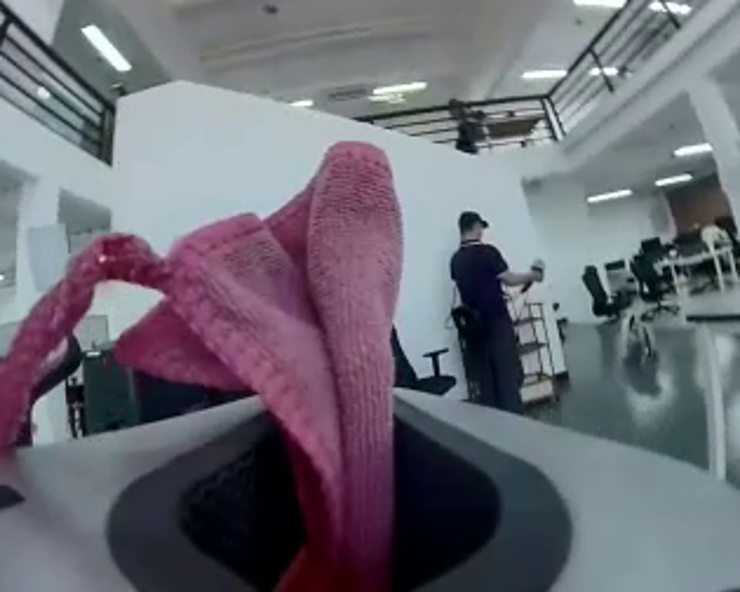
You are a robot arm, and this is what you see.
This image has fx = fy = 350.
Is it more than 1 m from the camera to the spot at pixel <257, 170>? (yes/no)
yes

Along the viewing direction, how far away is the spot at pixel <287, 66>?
5.65 m

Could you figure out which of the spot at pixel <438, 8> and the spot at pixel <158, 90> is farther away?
the spot at pixel <438, 8>

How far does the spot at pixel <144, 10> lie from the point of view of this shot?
3.29 m

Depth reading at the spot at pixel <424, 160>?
3.17 m

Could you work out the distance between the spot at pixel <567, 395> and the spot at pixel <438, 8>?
6.00 m

